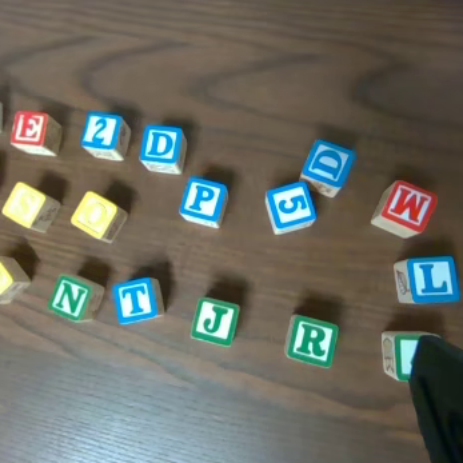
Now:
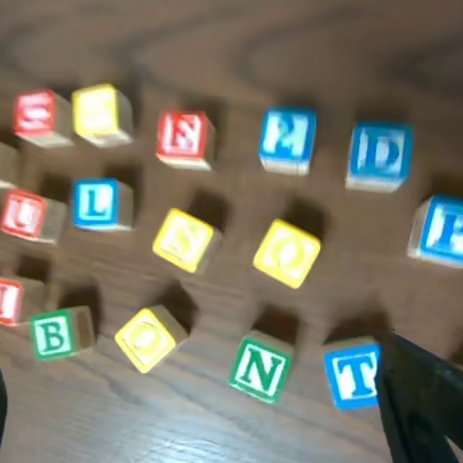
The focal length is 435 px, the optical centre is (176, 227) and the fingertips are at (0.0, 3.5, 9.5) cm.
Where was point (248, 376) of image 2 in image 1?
[61, 303]
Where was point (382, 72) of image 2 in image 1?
[182, 92]
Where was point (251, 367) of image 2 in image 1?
[64, 296]
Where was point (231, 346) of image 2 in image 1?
[55, 283]
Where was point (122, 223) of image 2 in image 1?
out of view
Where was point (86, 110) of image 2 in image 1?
out of view
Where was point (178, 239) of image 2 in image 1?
[20, 204]
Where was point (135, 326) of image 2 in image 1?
out of view
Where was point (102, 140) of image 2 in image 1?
out of view
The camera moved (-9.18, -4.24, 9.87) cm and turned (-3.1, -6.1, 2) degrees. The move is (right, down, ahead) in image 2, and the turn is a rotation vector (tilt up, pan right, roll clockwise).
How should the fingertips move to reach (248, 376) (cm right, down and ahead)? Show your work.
In image 1: (61, 303)
Lens distortion: small
Corrected for the turn = (61, 303) rotated by (3.1, 6.1, -2) degrees = (112, 281)
Parallax in x = 112 − 248 = -136 px
Pixels from centre = 112 − 176 = -64 px
Depth = (focal length × move right − pixels from centre × move ahead) ÷ parallax = (435 × (-9.18) − (-64) × 9.87) ÷ (-136) = (-3993.3 − (-631.68)) ÷ (-136) = -3361.62 ÷ (-136) = 24.7 cm
Right of the camera = (x − centre x) × depth ÷ focal length = (248 − 176) × 24.7 ÷ 435 = 4.1 cm
Down from the camera = (y − centre y) × depth ÷ focal length = (376 − 227) × 24.7 ÷ 435 = 8.5 cm
Offset = (right, down, depth) − fingertips = (4.1, 8.5, 24.7) − (0.0, 3.5, 9.5) = (4.1, 5.0, 15.2) cm
Between the fingers? no
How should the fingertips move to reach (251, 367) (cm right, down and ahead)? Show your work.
In image 1: (64, 296)
Lens distortion: small
Corrected for the turn = (64, 296) rotated by (3.1, 6.1, -2) degrees = (115, 274)
Parallax in x = 115 − 251 = -136 px
Pixels from centre = 115 − 176 = -61 px
Depth = (focal length × move right − pixels from centre × move ahead) ÷ parallax = (435 × (-9.18) − (-61) × 9.87) ÷ (-136) = (-3993.3 − (-602.07)) ÷ (-136) = -3391.23 ÷ (-136) = 24.9 cm
Right of the camera = (x − centre x) × depth ÷ focal length = (251 − 176) × 24.9 ÷ 435 = 4.3 cm
Down from the camera = (y − centre y) × depth ÷ focal length = (367 − 227) × 24.9 ÷ 435 = 8.0 cm
Offset = (right, down, depth) − fingertips = (4.3, 8.0, 24.9) − (0.0, 3.5, 9.5) = (4.3, 4.5, 15.4) cm
Between the fingers? no
